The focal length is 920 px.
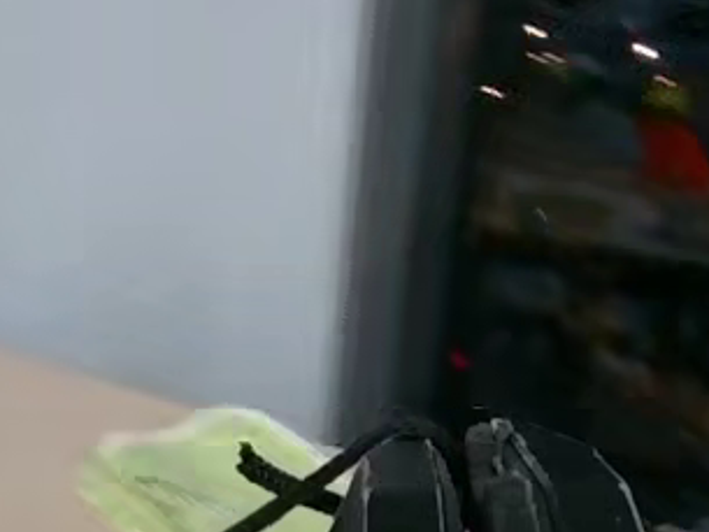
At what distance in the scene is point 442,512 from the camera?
0.241ft

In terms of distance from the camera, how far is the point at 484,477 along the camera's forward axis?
0.08 metres

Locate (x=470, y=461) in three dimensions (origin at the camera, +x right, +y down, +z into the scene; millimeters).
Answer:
(11, 18, 84)

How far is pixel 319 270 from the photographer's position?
0.86 m

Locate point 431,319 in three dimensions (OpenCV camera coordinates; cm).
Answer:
(7.3, 5.1, 86.6)

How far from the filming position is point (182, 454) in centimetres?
54.6

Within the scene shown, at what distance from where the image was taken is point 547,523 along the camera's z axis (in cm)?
7.2

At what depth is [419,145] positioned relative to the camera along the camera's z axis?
82.5cm

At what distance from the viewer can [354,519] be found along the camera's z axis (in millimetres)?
74

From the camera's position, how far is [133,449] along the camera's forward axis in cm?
54.8

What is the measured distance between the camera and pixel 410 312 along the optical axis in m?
0.83
